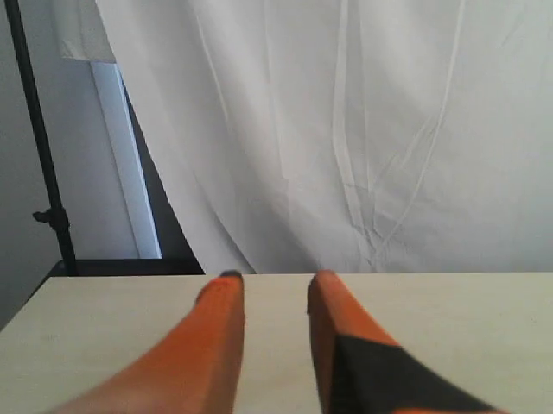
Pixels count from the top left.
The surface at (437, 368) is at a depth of 0.493 metres.
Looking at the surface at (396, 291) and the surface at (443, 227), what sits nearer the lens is the surface at (396, 291).
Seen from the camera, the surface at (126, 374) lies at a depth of 0.068 metres.
